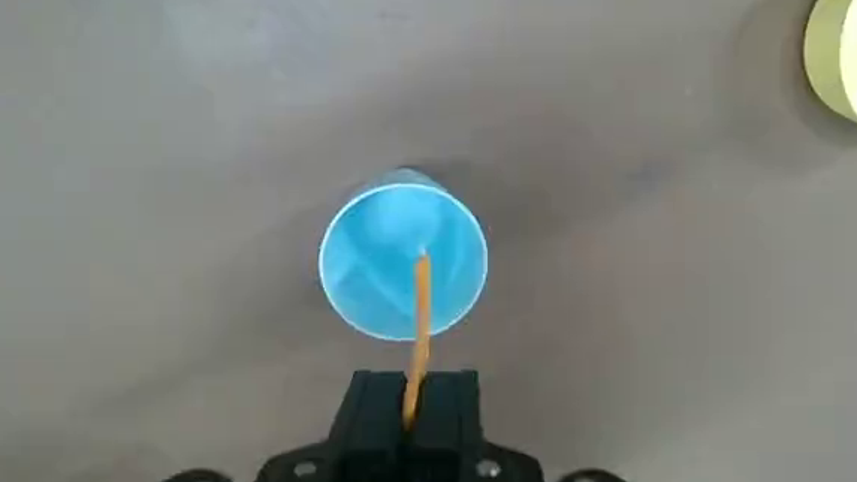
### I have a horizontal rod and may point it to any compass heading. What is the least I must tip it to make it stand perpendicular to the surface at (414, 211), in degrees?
about 80 deg

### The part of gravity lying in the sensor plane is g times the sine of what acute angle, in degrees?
about 19 deg

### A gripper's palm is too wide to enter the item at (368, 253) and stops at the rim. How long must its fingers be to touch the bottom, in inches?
about 3 inches

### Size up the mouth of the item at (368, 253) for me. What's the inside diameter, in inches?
about 3 inches

